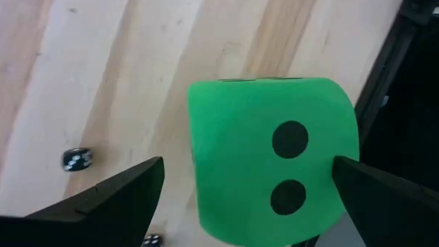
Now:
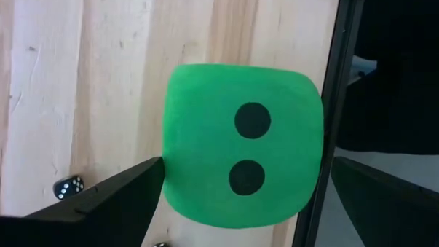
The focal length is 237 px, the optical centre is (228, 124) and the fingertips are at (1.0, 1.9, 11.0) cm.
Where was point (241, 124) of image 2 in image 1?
[278, 143]
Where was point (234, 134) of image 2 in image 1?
[271, 153]
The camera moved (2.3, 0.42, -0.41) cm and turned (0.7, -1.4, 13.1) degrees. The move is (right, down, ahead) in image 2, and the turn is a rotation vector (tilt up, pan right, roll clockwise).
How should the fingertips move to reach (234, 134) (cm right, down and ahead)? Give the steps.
Same point in image 1: (271, 153)
Lens distortion: small
Corrected for the turn = (271, 153) rotated by (-0.7, 1.4, -13.1) degrees = (283, 145)
Disparity in x = 283 - 234 = 49 px
Pixels from centre = 283 - 228 = 55 px
Depth = (focal length * move right - pixels from centre * move ahead) / disparity = (237 * 2.3 - 55 * (-0.41)) / 49 = (545.1 - (-22.55)) / 49 = 567.65 / 49 = 11.6 cm
Right of the camera = (x - centre x) * depth / focal length = (234 - 228) * 11.6 / 237 = 0.3 cm
Down from the camera = (y - centre y) * depth / focal length = (134 - 124) * 11.6 / 237 = 0.5 cm
From the fingertips = (right, down, depth) - fingertips = (0.3, 0.5, 11.6) - (1.0, 1.9, 11.0) = (-0.7, -1.4, 0.6) cm
Would the fingertips close on that exact spot? maybe
